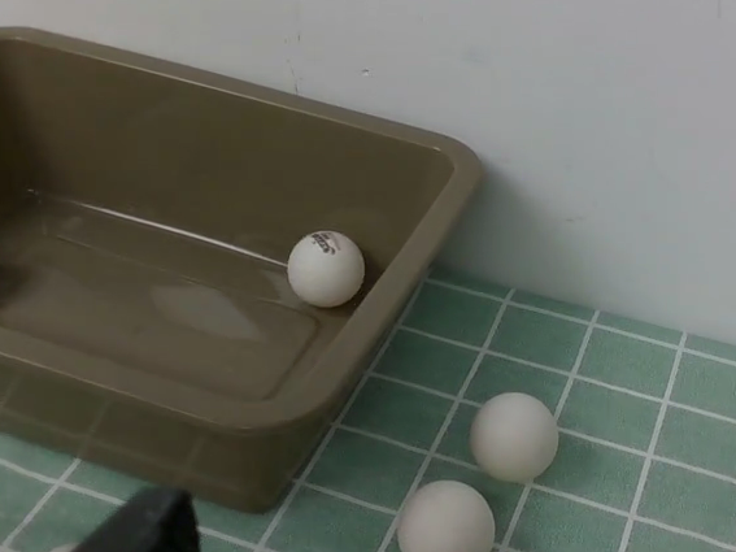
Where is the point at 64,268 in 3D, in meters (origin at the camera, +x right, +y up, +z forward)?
(-0.161, 0.004, 0.643)

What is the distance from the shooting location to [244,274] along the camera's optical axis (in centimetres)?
64.5

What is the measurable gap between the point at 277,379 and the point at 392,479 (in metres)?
0.083

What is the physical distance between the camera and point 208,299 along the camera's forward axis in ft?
2.057

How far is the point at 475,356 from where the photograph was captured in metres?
0.599

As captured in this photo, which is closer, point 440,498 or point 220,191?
point 440,498

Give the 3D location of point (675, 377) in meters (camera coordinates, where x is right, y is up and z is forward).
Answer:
(0.156, -0.052, 0.590)

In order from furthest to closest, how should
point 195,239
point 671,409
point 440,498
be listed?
1. point 195,239
2. point 671,409
3. point 440,498

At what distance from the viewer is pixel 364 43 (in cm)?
58.5

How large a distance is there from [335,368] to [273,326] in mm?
160

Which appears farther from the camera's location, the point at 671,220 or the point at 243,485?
the point at 671,220

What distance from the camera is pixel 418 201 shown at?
0.598m

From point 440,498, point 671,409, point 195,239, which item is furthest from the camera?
point 195,239

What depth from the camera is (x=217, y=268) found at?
0.648m

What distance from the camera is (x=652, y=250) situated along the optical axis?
23.46 inches

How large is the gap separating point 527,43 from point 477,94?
0.134 ft

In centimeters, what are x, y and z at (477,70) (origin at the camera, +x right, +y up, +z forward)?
(5.3, 10.0, 57.0)

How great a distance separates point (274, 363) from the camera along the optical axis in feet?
1.931

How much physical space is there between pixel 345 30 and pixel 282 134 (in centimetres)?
6.4

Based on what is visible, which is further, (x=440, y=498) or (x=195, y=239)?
(x=195, y=239)

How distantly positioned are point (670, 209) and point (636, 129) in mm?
48

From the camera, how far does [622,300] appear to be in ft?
2.046

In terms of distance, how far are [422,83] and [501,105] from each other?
0.042m
